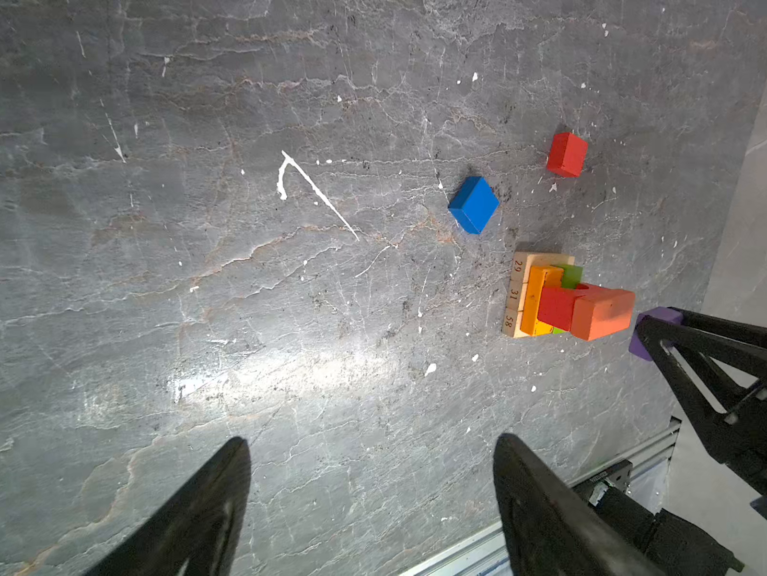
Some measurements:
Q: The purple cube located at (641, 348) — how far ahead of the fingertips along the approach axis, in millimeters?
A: 118 millimeters.
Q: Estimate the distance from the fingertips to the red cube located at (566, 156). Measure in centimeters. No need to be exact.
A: 29 centimeters.
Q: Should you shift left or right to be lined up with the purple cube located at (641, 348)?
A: Right.
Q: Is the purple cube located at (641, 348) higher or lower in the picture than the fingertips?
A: Higher.
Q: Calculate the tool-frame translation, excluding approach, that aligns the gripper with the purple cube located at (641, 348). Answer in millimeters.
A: 193 millimeters right, then 60 millimeters down.
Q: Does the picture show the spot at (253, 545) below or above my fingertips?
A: Below.
